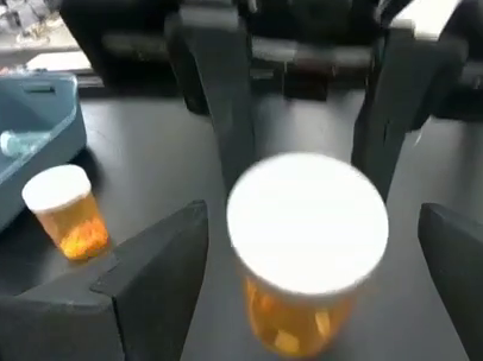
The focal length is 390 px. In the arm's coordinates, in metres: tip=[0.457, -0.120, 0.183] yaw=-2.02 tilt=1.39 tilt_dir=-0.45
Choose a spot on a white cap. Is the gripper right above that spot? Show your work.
White cap: pixel (308, 226)
Spot straight below the gripper: (317, 217)
Offset right in the picture ≈ -0.003 m
Offset up in the picture ≈ -0.006 m
Picture right, in the arm's axes = (cos(yaw), sin(yaw)) = (cos(-2.02), sin(-2.02)) = (-0.434, -0.901)
Picture up, in the arm's axes = (-sin(yaw), cos(yaw)) = (0.901, -0.434)
Move = offset right × picture right + offset up × picture up = -0.003 × (-0.434, -0.901) + (-0.006) × (0.901, -0.434) = (-0.004, 0.005) m
Goal = tip + move = (0.457, -0.120) + (-0.004, 0.005) = (0.453, -0.115) m
Distance to move = √((-0.004)² + 0.005²) = 0.006 m
Lined up (within 0.02 m)? 0.006 < 0.02, so yes
